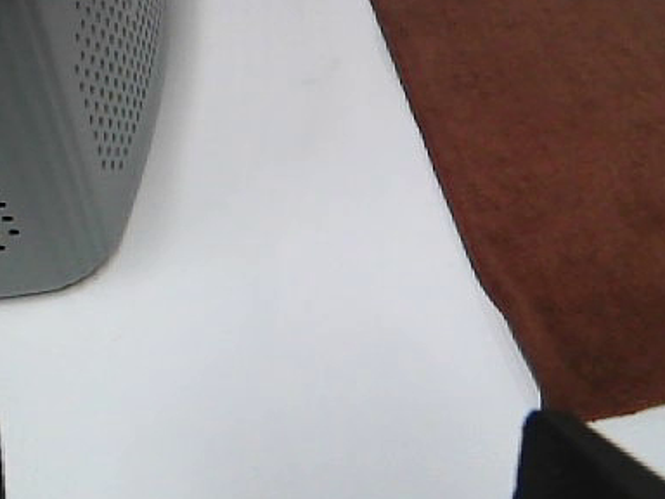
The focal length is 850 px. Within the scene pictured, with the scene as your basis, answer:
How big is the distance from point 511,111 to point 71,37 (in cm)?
27.8

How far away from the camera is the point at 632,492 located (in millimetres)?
97

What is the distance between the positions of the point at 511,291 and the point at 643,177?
11.4cm

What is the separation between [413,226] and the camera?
480 mm

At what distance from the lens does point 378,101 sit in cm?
54.8

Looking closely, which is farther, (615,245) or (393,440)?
(615,245)

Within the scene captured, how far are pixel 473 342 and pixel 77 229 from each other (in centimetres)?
20.6

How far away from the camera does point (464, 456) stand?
39.0cm

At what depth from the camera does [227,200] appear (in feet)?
1.62

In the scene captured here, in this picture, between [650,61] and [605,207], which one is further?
[650,61]

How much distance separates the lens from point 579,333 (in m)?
0.43

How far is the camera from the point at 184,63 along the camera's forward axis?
578 mm

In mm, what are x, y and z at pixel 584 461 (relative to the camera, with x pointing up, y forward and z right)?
(-25, 104, 29)

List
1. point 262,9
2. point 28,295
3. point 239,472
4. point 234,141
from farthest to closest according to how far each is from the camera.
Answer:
point 262,9 > point 234,141 > point 28,295 > point 239,472

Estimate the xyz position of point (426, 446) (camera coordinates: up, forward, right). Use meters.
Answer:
(-0.089, 0.393, 0.042)

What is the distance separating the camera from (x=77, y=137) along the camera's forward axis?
0.39 m

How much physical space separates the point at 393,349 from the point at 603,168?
0.17 metres

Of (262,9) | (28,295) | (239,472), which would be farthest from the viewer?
(262,9)

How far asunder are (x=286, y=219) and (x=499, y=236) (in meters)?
0.12

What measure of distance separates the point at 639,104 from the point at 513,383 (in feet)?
0.72

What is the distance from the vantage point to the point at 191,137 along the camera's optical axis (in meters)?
0.53

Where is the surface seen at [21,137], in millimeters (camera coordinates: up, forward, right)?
(49, 365, -136)

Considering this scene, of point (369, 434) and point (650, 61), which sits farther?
point (650, 61)
